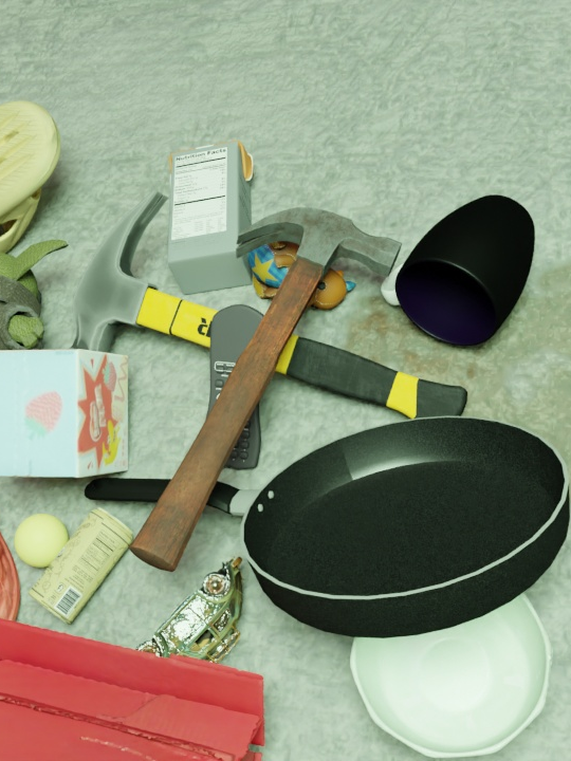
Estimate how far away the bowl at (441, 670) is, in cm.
59.5
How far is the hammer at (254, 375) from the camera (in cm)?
67.1
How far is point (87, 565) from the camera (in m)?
0.69
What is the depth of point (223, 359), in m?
0.73
